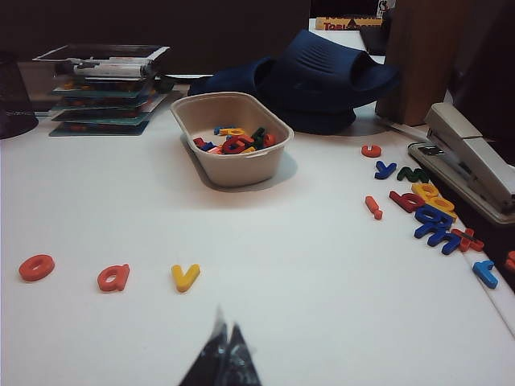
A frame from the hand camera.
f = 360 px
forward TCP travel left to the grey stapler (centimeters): 30
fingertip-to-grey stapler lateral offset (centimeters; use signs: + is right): 21
